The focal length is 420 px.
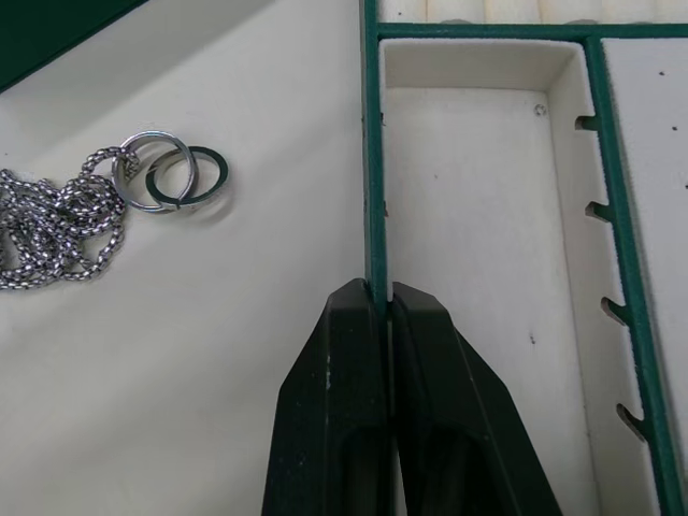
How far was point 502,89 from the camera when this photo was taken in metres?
0.118

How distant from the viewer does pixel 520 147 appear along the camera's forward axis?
11.4 centimetres

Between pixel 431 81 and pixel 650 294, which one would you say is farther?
pixel 431 81

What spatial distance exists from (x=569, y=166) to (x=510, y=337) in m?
0.047

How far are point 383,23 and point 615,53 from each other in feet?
0.196

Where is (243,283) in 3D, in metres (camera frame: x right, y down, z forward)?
(-0.025, 0.007, 0.104)

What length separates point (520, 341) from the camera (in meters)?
0.101

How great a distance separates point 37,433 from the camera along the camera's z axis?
0.097 metres

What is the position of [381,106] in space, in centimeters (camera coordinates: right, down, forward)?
(0.9, -3.7, 10.5)

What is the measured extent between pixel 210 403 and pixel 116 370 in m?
0.025

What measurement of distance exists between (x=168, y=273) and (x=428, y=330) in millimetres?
67

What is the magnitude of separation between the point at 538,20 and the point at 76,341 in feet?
0.484

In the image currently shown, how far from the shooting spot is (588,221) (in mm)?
101

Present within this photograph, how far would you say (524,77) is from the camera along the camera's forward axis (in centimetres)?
11.5

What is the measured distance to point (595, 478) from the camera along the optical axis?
91 mm

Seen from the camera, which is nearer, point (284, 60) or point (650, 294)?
point (650, 294)

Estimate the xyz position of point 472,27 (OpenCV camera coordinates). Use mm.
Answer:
(33, -58, 105)

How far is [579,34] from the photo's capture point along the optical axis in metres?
0.106

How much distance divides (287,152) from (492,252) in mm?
59

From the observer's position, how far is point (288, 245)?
0.348ft
